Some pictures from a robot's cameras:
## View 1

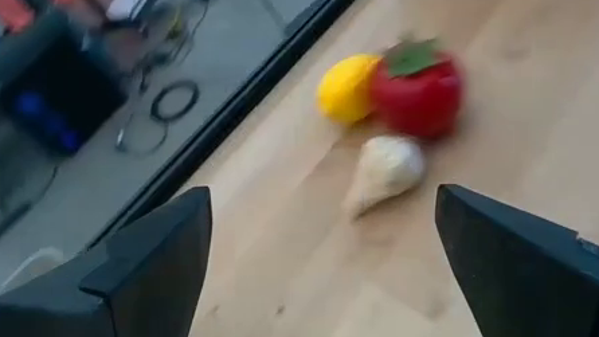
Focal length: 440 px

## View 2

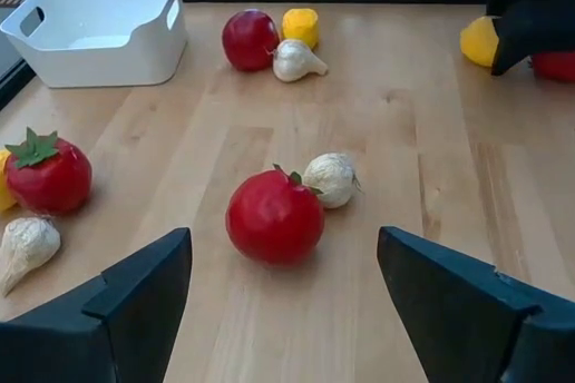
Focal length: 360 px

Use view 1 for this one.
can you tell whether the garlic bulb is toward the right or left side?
Right.

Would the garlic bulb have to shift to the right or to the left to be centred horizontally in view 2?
Right.

